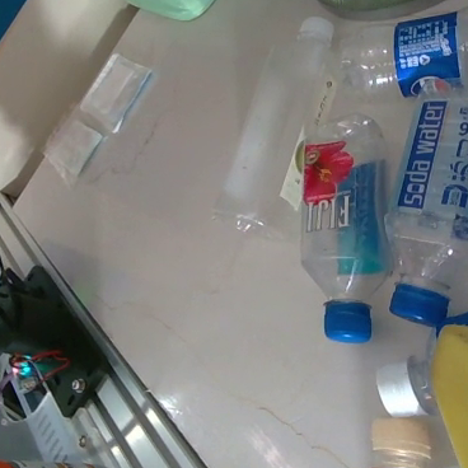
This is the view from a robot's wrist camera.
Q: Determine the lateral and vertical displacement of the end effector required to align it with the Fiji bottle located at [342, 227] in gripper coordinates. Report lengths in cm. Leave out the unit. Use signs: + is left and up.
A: -10.2, -11.6
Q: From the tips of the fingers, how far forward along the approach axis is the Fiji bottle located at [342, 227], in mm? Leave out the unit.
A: 218
